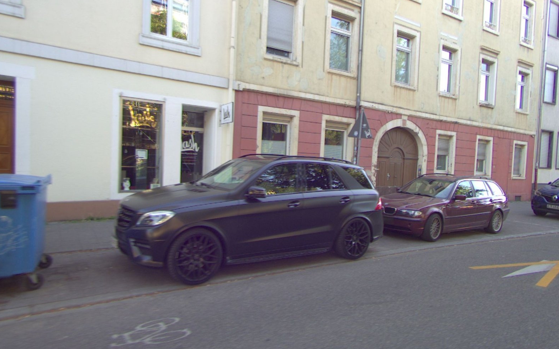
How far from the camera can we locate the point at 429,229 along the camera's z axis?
312 inches

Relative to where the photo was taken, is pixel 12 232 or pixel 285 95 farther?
pixel 285 95

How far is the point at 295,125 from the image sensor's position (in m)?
11.3

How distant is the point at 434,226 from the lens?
8.12 m

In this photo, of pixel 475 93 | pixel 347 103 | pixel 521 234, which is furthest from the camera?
pixel 475 93

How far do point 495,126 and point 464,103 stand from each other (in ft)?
9.08

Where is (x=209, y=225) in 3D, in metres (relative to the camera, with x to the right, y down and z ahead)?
(-0.94, 0.66, 4.65)

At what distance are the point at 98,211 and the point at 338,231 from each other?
5.56 m

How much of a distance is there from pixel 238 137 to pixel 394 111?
255 inches

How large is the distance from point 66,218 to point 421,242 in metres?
7.77

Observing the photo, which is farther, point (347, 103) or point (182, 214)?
point (347, 103)

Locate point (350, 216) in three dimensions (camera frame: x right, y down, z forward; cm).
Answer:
(122, 69, 611)

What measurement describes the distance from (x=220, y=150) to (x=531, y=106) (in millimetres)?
18166

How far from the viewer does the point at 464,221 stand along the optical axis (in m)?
8.85

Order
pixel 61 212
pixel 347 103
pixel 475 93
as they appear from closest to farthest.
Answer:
pixel 61 212, pixel 347 103, pixel 475 93

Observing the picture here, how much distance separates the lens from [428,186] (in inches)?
385

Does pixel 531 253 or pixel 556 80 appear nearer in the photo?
pixel 531 253

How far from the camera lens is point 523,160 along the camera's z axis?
63.3 feet

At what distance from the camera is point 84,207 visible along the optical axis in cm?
781

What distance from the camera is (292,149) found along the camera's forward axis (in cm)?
1126

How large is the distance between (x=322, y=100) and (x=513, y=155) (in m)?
13.2

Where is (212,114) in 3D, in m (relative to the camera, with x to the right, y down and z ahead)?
(-1.91, -1.62, 9.81)

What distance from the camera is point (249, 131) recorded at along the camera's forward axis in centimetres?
1036
